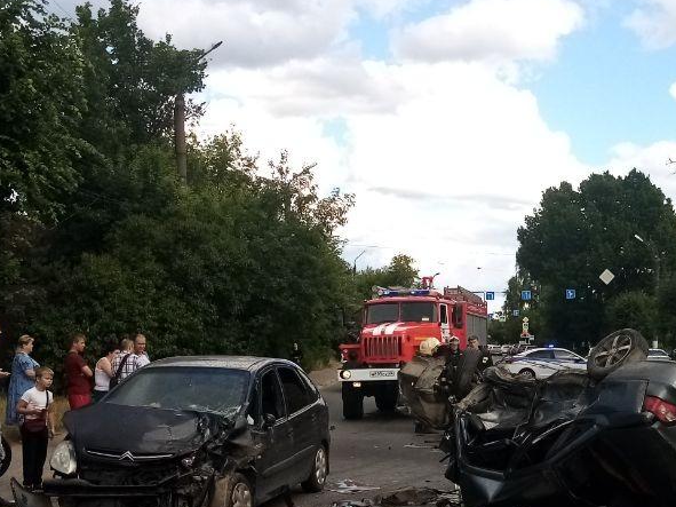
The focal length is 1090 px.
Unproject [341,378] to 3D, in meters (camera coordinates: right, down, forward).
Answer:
(0.08, 2.66, 23.23)

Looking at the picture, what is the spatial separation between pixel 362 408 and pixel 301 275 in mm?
9368

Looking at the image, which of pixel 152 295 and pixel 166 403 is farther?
pixel 152 295

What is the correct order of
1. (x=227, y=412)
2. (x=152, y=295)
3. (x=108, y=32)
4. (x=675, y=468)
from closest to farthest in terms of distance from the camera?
(x=675, y=468)
(x=227, y=412)
(x=152, y=295)
(x=108, y=32)

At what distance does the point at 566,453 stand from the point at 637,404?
761mm

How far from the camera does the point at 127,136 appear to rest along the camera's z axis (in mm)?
36529

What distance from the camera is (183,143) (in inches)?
1151

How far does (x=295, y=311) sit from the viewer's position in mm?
32244

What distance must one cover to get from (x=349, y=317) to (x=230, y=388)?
115ft

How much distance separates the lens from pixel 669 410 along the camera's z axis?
834 cm

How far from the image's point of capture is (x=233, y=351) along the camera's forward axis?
31.1 meters

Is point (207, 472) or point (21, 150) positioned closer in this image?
point (207, 472)

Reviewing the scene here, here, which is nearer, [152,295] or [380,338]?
[380,338]

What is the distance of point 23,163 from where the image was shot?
893 inches

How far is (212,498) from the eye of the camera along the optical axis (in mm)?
9095

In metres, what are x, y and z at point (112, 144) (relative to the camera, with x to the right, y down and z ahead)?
(-6.70, -3.20, 33.53)

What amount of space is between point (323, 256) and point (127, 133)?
25.8 ft

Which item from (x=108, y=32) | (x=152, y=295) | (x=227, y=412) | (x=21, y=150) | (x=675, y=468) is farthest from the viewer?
(x=108, y=32)

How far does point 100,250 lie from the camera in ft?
97.9

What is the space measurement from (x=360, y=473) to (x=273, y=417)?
3400mm

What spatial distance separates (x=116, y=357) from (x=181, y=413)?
7347 mm

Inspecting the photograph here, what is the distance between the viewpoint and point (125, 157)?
106 feet

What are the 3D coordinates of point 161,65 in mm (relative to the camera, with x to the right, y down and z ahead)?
(-6088, -6480, 39170)
